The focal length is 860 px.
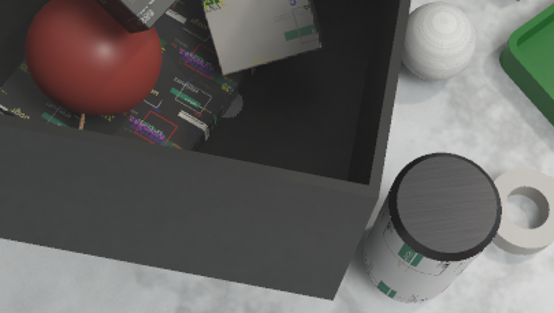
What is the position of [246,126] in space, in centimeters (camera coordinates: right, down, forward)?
(-2.1, -2.1, 62.5)

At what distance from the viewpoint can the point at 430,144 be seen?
0.63 metres

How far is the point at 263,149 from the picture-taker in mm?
619

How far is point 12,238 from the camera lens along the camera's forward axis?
58.7 centimetres

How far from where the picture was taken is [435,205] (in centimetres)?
48.2

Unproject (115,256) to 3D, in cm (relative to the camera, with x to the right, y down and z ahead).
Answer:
(-10.7, 6.7, 58.0)

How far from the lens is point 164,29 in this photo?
62.7 centimetres

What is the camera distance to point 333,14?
66.1 cm

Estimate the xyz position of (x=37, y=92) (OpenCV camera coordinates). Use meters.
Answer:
(-0.162, -0.043, 0.606)

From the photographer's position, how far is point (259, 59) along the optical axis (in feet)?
1.92

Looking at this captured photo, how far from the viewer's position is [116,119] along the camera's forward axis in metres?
0.60

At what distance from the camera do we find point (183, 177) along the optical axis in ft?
1.32
